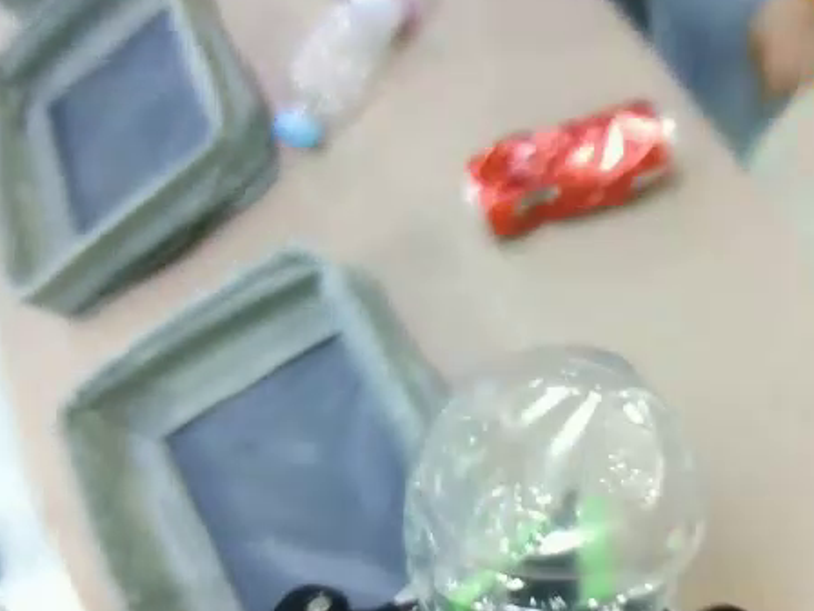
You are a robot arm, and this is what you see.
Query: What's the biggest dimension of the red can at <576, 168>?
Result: Approx. 12.2 centimetres.
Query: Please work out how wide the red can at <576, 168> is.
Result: Approx. 5.6 centimetres.
